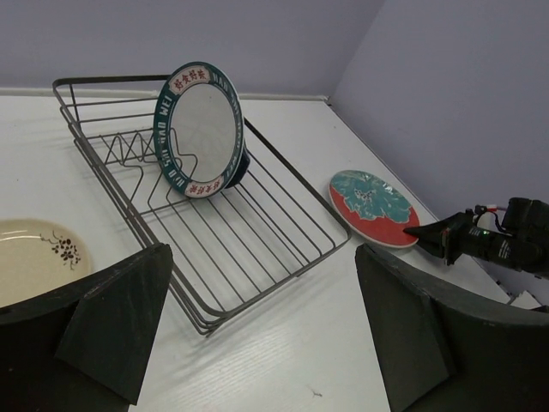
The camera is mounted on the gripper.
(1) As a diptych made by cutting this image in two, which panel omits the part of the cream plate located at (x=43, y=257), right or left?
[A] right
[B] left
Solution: A
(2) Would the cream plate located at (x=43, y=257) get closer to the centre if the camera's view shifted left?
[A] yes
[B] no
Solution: A
